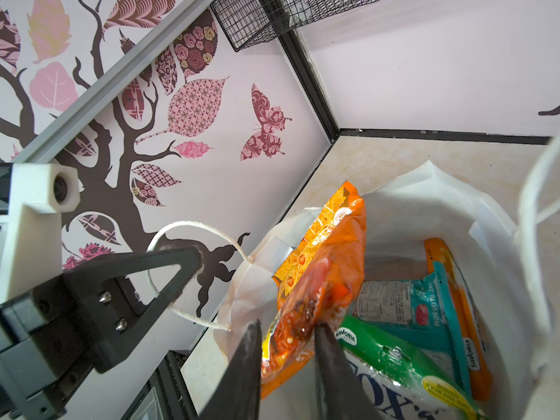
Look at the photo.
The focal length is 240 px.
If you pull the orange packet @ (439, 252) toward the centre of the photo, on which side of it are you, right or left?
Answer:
left
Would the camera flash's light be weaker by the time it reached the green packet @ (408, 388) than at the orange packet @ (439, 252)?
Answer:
no
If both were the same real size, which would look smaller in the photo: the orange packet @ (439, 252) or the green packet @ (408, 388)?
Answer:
the orange packet
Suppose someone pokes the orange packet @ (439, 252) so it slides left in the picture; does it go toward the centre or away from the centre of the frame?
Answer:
toward the centre
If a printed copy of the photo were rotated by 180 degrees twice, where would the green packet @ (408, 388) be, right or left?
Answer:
right
